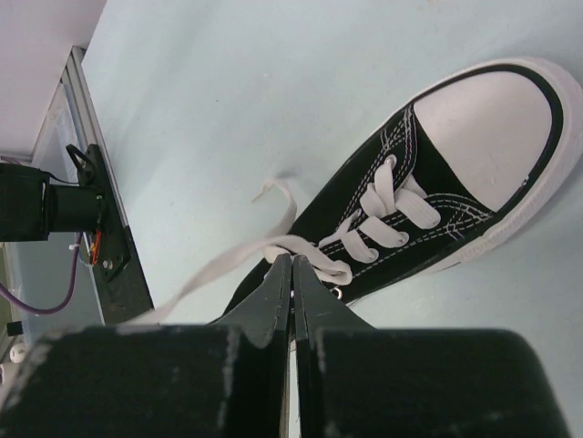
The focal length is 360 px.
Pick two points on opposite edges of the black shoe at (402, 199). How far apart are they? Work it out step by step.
Real span ≈ 8.6 cm
Edges: (358, 148), (459, 263)
Span in the image = √((459 - 358)² + (263 - 148)²) = 153 px
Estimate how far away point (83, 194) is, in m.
0.463
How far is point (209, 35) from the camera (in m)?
0.360
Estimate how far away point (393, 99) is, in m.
0.230
